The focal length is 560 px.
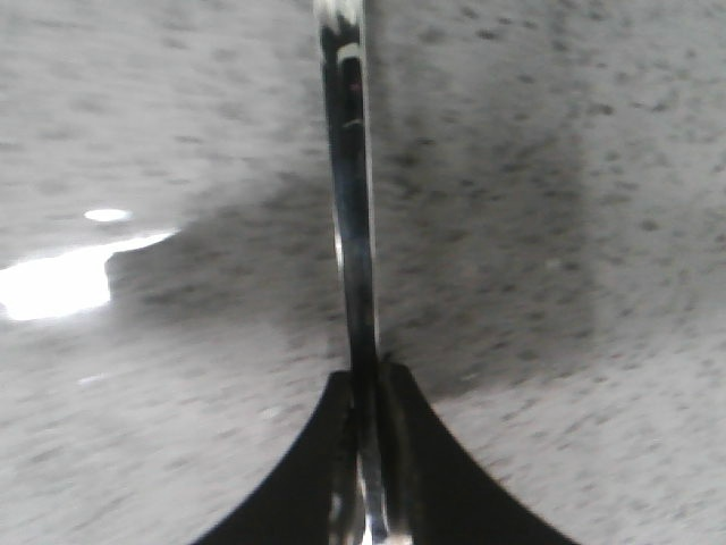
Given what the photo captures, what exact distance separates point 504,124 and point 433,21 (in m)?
0.024

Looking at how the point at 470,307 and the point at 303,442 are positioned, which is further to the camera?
the point at 470,307

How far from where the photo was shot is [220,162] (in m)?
0.109

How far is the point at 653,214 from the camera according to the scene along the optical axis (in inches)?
4.73

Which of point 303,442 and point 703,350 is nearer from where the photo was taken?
point 303,442

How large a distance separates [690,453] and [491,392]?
2.23 inches

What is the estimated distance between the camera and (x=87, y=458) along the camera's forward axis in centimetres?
13.0

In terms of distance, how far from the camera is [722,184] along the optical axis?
0.119m

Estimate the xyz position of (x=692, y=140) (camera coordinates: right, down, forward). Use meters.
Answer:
(0.068, -0.024, 0.115)

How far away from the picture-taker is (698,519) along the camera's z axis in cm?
15.0

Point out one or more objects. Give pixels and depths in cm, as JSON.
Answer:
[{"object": "slim metal handle", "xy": [349, 204], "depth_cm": 11.2}]

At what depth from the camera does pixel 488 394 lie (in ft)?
0.435

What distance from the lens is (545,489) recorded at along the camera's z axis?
0.471 feet

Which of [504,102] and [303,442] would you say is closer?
[303,442]

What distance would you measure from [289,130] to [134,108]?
0.029 m

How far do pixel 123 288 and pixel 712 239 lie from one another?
0.416ft

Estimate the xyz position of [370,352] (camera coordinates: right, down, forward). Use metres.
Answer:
(0.002, 0.020, 0.123)

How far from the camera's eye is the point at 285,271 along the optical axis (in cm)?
11.8
